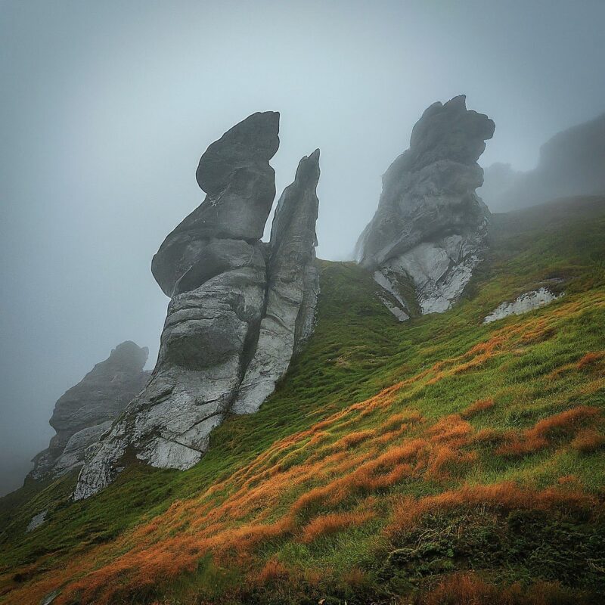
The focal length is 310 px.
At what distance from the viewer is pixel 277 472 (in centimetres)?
1709

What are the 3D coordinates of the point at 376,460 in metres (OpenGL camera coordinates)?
(2.76, -5.86, -11.52)

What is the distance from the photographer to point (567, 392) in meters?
11.3

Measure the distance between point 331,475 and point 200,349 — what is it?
3380 cm

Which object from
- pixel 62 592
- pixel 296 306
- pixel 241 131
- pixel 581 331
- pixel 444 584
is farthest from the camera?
pixel 241 131

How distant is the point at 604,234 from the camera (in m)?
45.0

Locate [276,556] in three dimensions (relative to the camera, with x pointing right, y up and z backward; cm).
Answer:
(-72, -706, -863)

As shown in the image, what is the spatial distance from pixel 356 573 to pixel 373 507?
2.47 m

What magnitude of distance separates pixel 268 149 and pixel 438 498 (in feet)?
253

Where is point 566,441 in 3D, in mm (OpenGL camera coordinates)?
(7382, -3876, -8695)

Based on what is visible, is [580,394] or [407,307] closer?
[580,394]

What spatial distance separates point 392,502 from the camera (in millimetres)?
8969

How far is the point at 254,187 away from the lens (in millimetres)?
65500

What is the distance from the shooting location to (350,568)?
711 cm

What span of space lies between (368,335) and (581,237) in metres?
35.6

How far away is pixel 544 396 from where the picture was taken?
38.7 ft

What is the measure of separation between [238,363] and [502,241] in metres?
61.6

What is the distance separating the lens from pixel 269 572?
7949 mm

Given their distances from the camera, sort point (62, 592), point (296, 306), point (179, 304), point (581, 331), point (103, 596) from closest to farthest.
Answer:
point (103, 596) < point (62, 592) < point (581, 331) < point (179, 304) < point (296, 306)

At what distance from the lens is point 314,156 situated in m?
72.8

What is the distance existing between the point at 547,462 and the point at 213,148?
254 feet

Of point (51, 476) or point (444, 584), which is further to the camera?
point (51, 476)

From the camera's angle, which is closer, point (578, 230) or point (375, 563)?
point (375, 563)
